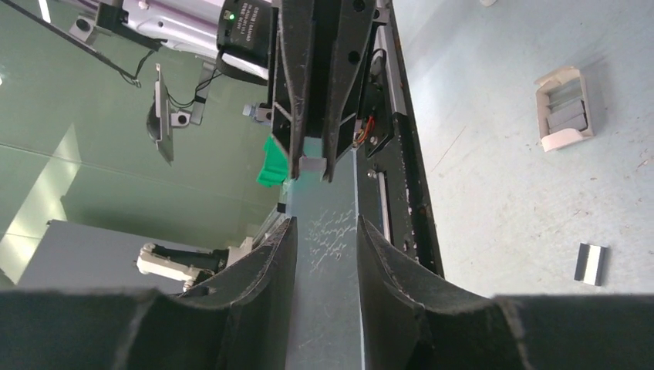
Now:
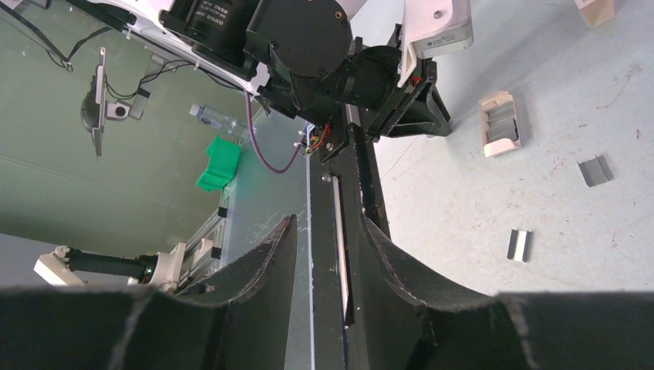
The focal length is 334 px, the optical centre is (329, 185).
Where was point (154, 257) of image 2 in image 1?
[226, 251]
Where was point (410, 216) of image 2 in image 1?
[459, 220]
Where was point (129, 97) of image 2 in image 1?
[188, 105]
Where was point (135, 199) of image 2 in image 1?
[210, 194]
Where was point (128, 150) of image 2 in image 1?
[199, 151]
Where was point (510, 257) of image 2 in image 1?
[578, 278]
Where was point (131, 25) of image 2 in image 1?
[165, 43]
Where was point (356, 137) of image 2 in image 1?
[401, 128]
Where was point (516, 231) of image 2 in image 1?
[586, 245]
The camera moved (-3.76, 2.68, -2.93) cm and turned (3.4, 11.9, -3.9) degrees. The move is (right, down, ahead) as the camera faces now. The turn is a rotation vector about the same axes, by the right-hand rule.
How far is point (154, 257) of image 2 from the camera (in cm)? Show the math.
Same point in image 1: (226, 251)
Lens distortion: small
Corrected for the turn = (226, 251) rotated by (-3.4, -11.9, 3.9) degrees = (136, 269)
Shift in x = 136 − 154 = -18 px
Pixels from centre = 136 − 329 = -193 px
Depth = (focal length × move right − pixels from centre × move ahead) ÷ shift = (334 × (-3.76) − (-193) × (-2.93)) ÷ (-18) = (-1255.84 − 565.49) ÷ (-18) = -1821.33 ÷ (-18) = 101.2 cm
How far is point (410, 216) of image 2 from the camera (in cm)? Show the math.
Same point in image 1: (459, 220)
Lens distortion: small
Corrected for the turn = (459, 220) rotated by (-3.4, -11.9, 3.9) degrees = (382, 244)
Shift in x = 382 − 410 = -28 px
Pixels from centre = 382 − 329 = 53 px
Depth = (focal length × move right − pixels from centre × move ahead) ÷ shift = (334 × (-3.76) − 53 × (-2.93)) ÷ (-28) = (-1255.84 − (-155.29)) ÷ (-28) = -1100.55 ÷ (-28) = 39.3 cm
